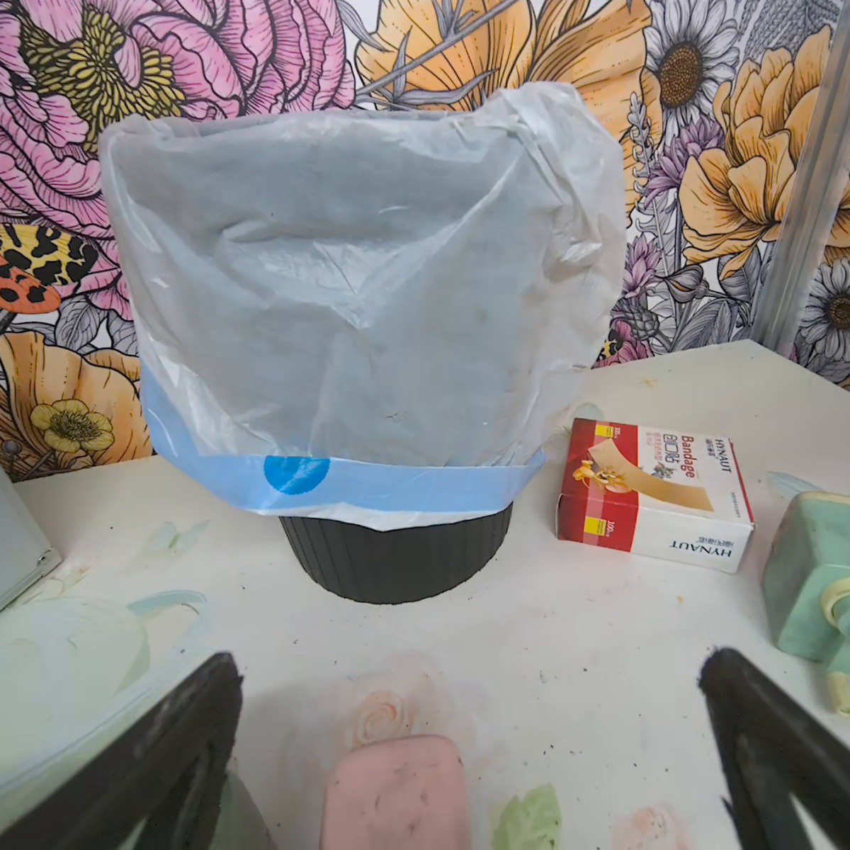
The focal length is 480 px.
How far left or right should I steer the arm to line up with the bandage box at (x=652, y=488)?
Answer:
Should be 13.1 cm to the right.
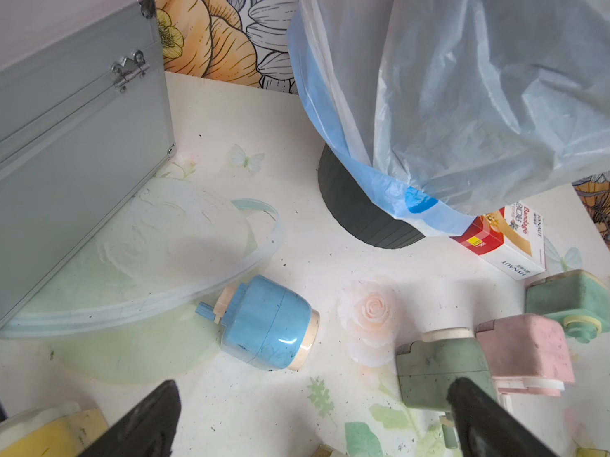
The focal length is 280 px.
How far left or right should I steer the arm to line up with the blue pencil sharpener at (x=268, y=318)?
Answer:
Should be 3.8 cm to the left.
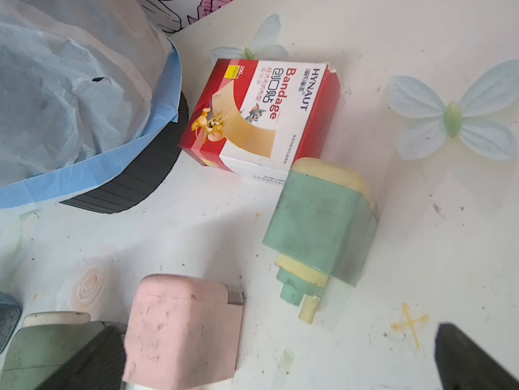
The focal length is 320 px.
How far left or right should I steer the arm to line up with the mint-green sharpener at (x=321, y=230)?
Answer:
Should be 2.5 cm to the right.
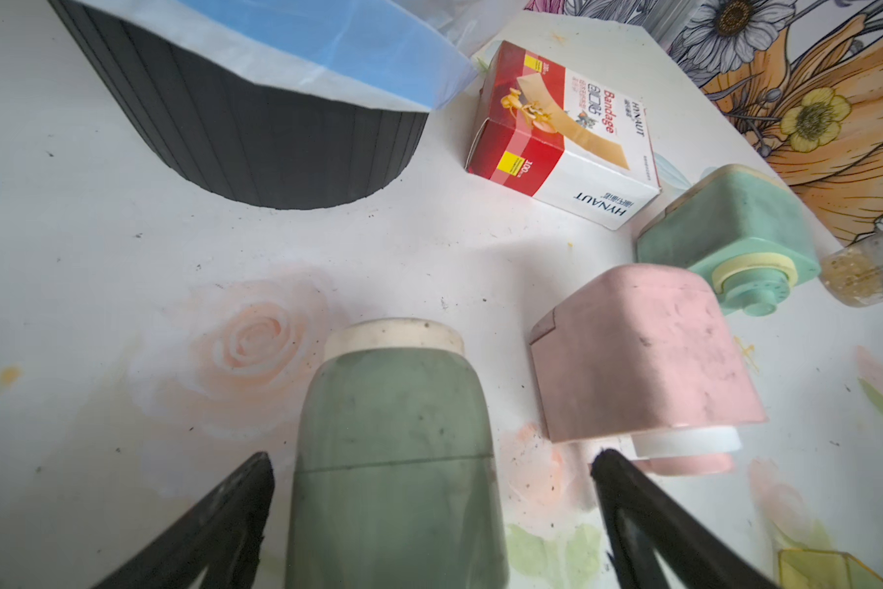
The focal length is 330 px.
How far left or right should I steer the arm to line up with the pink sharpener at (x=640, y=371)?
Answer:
Should be 7.5 cm to the right.
